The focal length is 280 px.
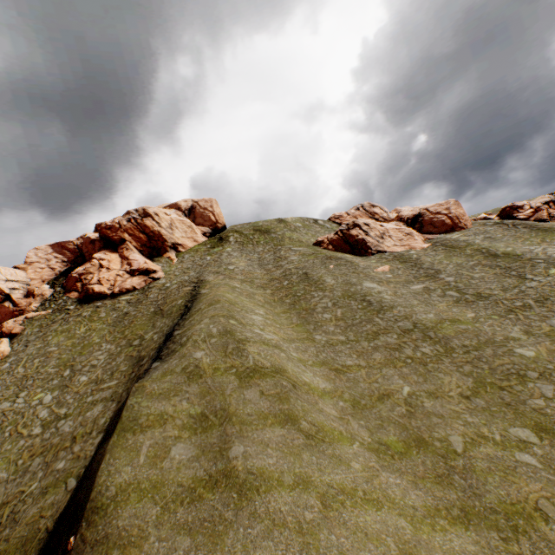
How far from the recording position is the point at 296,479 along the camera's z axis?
38.2 feet

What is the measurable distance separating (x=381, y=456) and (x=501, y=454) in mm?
5698

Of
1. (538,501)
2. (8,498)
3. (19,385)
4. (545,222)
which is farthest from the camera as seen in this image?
(545,222)

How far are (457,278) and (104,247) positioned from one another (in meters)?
55.0

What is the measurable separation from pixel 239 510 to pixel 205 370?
8495 millimetres

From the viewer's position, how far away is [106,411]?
73.0 ft

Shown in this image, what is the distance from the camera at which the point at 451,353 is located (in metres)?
20.2

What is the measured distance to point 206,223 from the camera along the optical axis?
6278 cm

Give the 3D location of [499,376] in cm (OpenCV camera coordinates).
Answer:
(1419, 633, 1770)

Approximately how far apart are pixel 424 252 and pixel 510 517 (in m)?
32.9

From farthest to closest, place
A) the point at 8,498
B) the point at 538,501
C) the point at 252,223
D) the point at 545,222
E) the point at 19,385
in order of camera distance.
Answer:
the point at 252,223, the point at 545,222, the point at 19,385, the point at 8,498, the point at 538,501

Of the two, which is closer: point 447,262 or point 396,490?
point 396,490

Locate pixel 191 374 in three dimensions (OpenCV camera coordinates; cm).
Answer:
(-543, 608, 1745)

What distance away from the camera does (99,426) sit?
68.6 feet

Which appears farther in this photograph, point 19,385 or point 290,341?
point 19,385

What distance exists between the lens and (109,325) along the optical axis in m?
35.9

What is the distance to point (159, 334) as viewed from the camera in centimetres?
2942

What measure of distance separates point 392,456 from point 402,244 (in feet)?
118

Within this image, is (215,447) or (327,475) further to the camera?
(215,447)

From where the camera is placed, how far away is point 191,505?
10.9 metres

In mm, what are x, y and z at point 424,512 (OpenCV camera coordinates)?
(6017, 9602, 11359)

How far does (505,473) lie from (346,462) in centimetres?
713

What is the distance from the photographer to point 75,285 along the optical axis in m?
44.7
